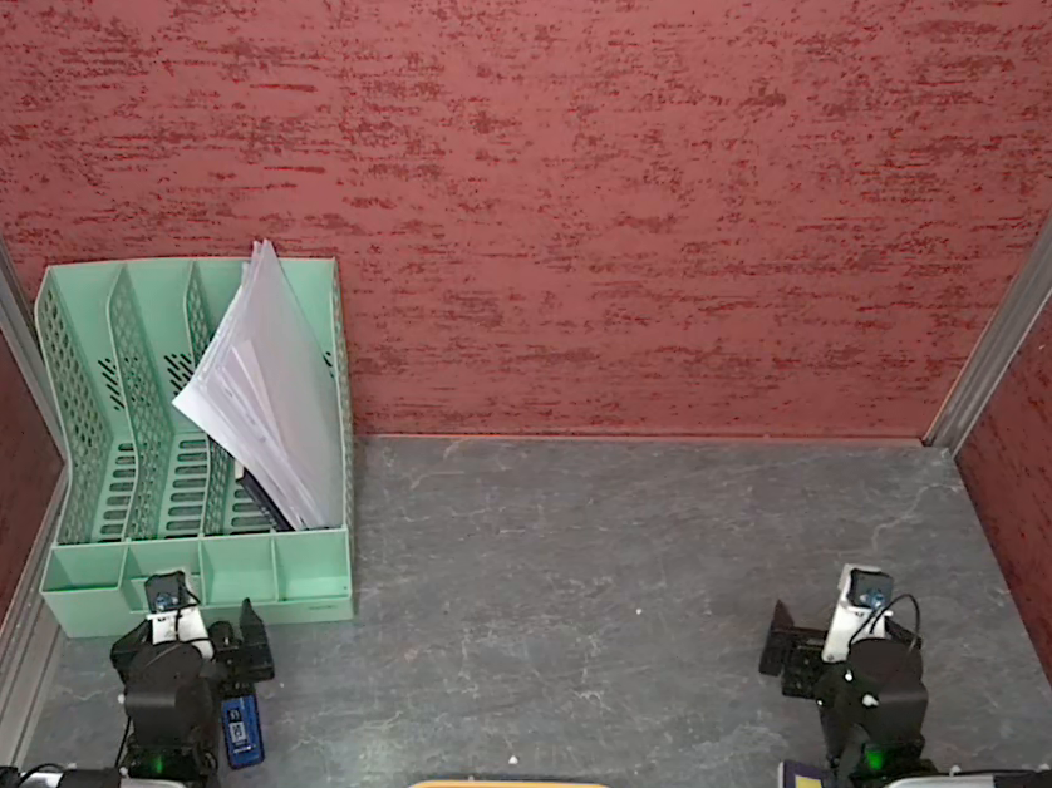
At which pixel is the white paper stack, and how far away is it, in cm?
(266, 385), 95.6 cm
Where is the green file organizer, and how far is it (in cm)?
(148, 496), 111.1 cm
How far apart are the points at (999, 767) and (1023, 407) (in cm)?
44.3
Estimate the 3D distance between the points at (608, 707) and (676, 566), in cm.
21.7
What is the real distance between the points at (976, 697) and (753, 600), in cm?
25.4
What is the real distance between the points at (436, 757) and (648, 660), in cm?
26.2
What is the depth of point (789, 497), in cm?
117.9
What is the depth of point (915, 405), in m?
1.225
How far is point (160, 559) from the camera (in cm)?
102.1
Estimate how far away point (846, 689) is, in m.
0.745
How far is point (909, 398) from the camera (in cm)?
121.2
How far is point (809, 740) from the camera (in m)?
0.960
